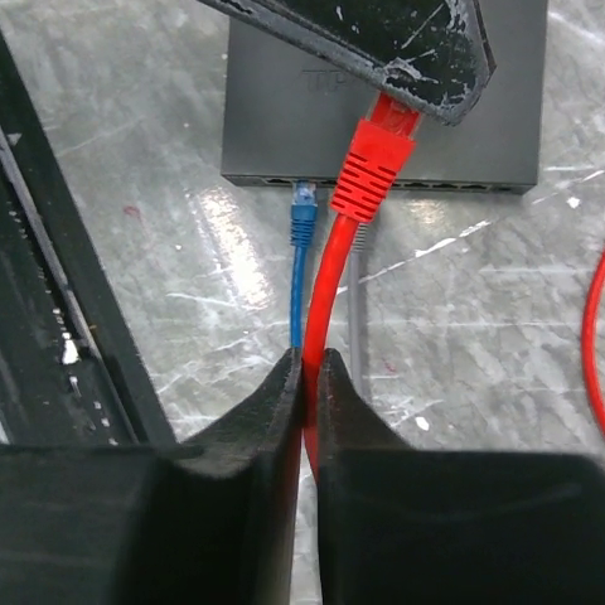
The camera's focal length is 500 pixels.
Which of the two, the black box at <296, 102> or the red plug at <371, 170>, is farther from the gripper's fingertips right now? black box
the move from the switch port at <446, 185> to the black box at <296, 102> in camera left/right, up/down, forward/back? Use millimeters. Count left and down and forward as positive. 77, -42, -2
